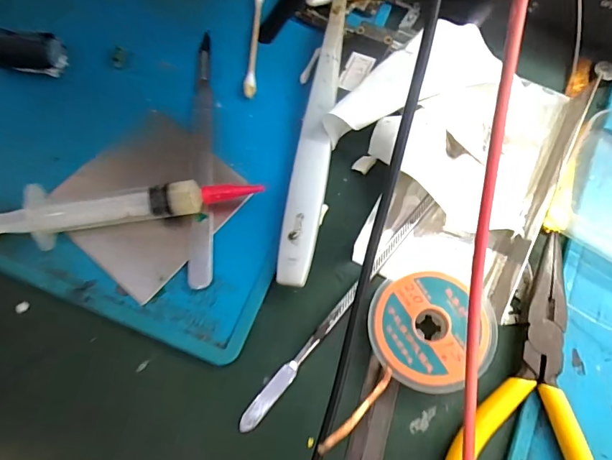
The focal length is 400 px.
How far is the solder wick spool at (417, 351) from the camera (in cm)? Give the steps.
Edges: (385, 280), (323, 454)
Physical size parallel to the image plane ≈ 6.7 cm
Size in pixels = sqrt((385 - 323)^2 + (454 - 280)^2) = 185 px
Depth = focal length * physical size / size in pixels = 400 * 6.7 / 185 = 14.5 cm
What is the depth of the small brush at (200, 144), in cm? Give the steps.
Edges: (207, 32), (198, 289)
Physical size parallel to the image plane ≈ 11.6 cm
Size in pixels = sqrt((207 - 198)^2 + (289 - 32)^2) = 257 px
Depth = focal length * physical size / size in pixels = 400 * 11.6 / 257 = 18.1 cm
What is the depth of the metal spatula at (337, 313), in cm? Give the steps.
Edges: (429, 195), (239, 432)
Physical size parallel to the image plane ≈ 12.1 cm
Size in pixels = sqrt((429 - 239)^2 + (432 - 195)^2) = 304 px
Depth = focal length * physical size / size in pixels = 400 * 12.1 / 304 = 15.9 cm
